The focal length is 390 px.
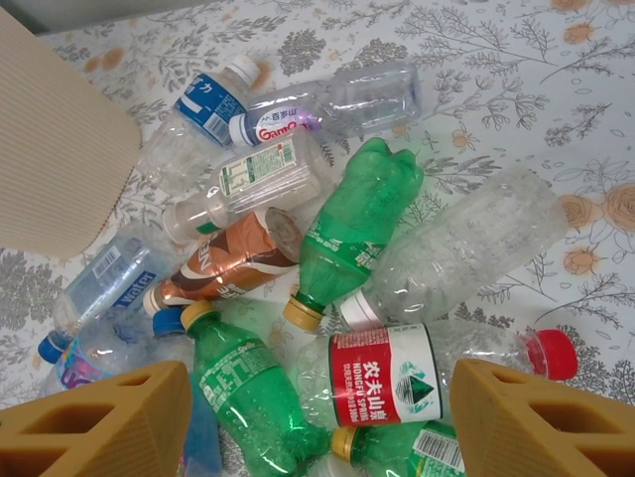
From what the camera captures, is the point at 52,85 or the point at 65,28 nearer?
the point at 52,85

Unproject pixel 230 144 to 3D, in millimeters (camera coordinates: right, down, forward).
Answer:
(-92, -97, 407)

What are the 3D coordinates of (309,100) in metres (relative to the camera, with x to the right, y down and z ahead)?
(-0.008, -0.121, 0.345)

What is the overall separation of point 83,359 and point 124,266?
86 mm

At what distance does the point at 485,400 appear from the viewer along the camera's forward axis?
76 millimetres

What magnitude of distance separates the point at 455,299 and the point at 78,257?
16.95 inches

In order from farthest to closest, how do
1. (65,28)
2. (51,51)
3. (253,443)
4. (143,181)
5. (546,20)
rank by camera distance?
1. (65,28)
2. (143,181)
3. (51,51)
4. (546,20)
5. (253,443)

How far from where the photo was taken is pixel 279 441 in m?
0.263

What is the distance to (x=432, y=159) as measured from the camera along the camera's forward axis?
34.5 centimetres

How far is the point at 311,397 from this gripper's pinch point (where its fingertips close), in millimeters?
169

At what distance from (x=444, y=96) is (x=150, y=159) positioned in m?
0.288

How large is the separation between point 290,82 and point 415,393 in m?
0.342

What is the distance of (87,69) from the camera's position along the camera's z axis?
58.3 cm

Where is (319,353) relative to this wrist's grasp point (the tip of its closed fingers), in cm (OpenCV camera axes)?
(0.0, 4.2, 16.4)

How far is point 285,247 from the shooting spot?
31.4 cm

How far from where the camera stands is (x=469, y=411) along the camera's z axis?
8.4 cm

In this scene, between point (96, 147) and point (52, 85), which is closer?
point (52, 85)

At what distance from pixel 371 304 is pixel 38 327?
41.0 centimetres

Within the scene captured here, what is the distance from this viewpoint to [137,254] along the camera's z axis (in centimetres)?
36.7

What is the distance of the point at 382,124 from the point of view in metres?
0.346

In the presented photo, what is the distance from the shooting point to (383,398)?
23.7 cm

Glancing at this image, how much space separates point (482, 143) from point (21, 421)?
1.141 feet

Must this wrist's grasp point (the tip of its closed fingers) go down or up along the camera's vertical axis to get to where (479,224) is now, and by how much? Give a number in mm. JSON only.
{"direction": "up", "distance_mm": 43}

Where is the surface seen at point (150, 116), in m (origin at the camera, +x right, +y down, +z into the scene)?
(-0.215, -0.155, 0.498)

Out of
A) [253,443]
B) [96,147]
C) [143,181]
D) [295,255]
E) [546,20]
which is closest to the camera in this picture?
[253,443]

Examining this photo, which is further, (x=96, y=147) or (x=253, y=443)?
(x=96, y=147)

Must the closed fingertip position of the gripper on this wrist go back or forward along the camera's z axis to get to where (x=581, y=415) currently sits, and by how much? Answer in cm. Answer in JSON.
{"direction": "back", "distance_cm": 2.4}
